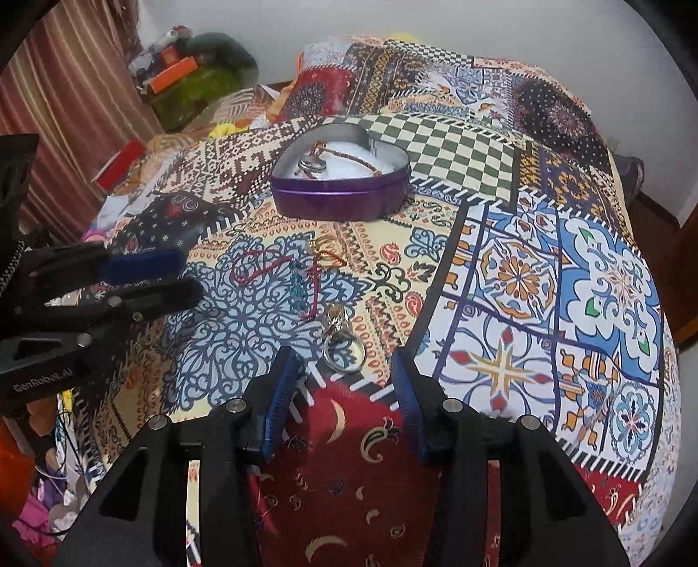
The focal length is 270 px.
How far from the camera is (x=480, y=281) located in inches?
5.82

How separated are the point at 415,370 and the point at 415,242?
97mm

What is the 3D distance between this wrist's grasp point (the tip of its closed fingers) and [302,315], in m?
0.033

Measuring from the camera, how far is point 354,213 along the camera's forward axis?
0.179 metres

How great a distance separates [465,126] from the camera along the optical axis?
22.4 centimetres

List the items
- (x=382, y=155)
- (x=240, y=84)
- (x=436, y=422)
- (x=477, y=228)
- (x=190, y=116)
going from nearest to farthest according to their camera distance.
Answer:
(x=436, y=422) < (x=477, y=228) < (x=382, y=155) < (x=190, y=116) < (x=240, y=84)

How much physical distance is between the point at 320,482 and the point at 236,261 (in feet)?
0.460

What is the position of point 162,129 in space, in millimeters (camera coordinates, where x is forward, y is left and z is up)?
(1281, 1195, 1069)

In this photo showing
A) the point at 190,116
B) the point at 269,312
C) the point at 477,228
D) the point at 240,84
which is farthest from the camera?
the point at 240,84

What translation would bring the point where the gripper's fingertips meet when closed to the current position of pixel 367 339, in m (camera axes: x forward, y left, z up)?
(0.001, -0.012, 0.011)

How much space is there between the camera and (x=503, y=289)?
143 mm

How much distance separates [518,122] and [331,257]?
1.656ft

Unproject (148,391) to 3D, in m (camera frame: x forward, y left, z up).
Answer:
(0.118, 0.112, -0.060)

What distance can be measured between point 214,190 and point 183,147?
2.443 ft

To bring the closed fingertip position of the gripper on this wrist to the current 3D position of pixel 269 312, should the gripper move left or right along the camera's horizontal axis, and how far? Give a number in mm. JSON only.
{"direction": "left", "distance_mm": 40}

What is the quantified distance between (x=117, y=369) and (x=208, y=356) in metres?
0.107

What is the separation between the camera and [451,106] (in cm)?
33.8

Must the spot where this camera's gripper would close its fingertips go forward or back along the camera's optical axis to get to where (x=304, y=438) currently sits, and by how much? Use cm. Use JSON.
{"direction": "back", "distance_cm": 3.3}

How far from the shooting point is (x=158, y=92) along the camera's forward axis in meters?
0.924

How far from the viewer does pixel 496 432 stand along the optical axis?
0.063 m

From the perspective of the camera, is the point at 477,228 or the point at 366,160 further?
the point at 366,160

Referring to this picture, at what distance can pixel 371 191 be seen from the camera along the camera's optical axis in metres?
0.166

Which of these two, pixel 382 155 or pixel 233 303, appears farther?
pixel 382 155

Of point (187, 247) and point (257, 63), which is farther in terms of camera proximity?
point (257, 63)

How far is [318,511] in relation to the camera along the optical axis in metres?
0.072

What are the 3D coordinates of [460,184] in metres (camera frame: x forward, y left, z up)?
(0.194, -0.098, 0.085)

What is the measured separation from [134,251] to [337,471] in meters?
0.257
